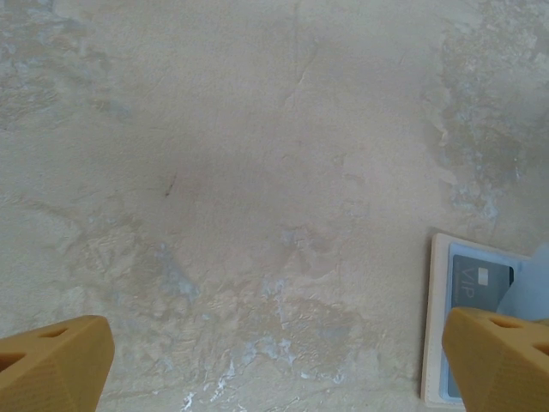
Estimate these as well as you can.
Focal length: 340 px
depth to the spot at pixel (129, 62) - 194 mm
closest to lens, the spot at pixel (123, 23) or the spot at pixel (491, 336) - the spot at pixel (491, 336)
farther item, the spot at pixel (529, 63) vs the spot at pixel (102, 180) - the spot at pixel (529, 63)
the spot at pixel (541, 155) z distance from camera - 269 mm
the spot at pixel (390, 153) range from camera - 231 mm
